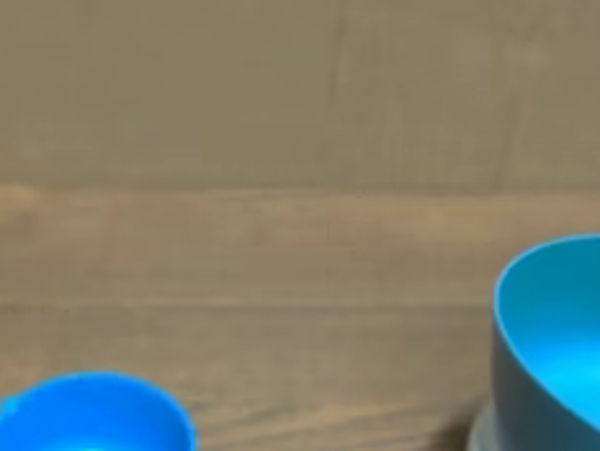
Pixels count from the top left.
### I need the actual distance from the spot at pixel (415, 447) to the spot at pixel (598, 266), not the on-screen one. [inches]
~4.9 in

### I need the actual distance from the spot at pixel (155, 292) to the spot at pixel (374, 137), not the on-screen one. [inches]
~9.2 in

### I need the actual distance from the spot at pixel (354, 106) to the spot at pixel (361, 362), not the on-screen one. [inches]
~9.3 in

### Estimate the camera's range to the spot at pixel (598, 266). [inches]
~16.9 in

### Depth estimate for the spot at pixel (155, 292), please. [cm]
~51.5 cm

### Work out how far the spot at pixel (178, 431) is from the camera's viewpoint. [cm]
~35.5 cm

